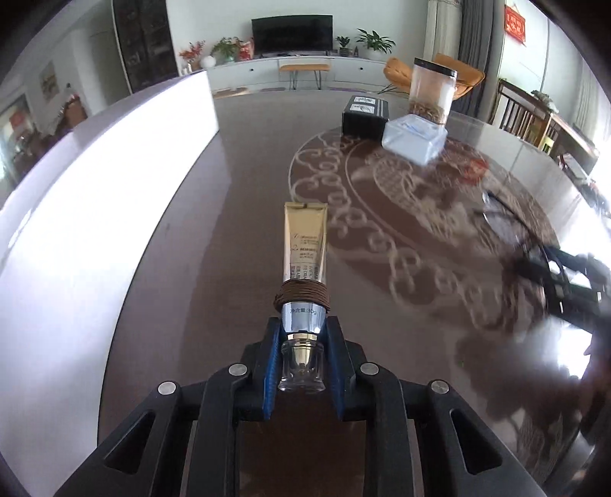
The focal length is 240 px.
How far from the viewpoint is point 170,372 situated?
11.5cm

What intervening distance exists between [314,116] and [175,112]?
8.33 inches

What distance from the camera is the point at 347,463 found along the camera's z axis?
86 mm

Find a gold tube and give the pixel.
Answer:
(305,245)

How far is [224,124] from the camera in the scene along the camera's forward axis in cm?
31.0

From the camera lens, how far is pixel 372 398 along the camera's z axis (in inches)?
2.42

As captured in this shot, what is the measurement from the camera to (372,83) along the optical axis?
1924 mm

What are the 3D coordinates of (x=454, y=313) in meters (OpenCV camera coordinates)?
(0.103, 0.031, 0.129)

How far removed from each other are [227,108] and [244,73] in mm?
2469

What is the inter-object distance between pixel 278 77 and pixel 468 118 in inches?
95.07

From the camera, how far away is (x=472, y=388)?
0.327ft

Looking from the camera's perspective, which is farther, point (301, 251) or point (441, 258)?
point (441, 258)

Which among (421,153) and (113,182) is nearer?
(113,182)

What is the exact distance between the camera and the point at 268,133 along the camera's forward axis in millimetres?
275

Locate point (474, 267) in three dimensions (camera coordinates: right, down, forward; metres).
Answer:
(0.138, 0.002, 0.148)

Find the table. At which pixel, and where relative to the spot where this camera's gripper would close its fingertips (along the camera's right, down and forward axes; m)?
(237,214), offset (-0.050, -0.076, 0.055)

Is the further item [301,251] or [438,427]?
[301,251]

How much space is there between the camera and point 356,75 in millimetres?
1878

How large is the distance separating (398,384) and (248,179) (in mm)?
209
